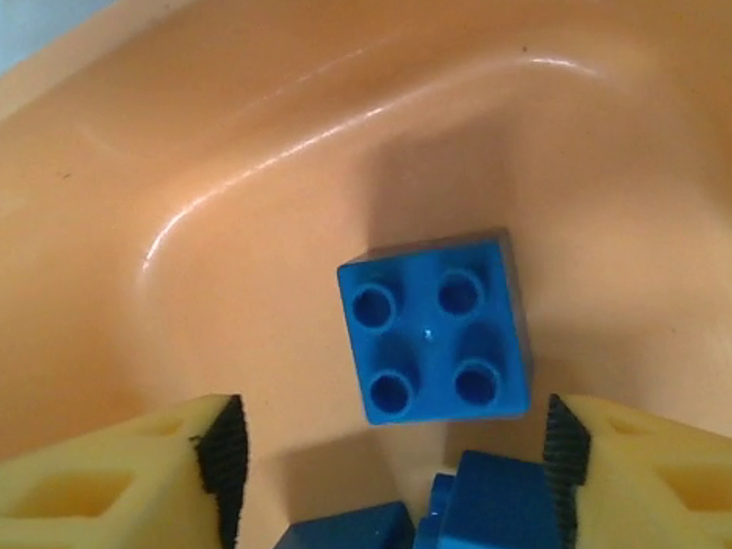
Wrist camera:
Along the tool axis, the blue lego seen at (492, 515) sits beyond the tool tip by 0.6 cm.
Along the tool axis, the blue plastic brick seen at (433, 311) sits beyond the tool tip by 2.1 cm.
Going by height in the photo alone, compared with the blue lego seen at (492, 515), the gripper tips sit higher.
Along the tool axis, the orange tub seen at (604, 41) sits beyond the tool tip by 4.4 cm.
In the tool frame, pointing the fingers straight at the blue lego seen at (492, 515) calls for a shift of 1.7 cm to the right and 2.9 cm down.
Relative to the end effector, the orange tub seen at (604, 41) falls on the right.
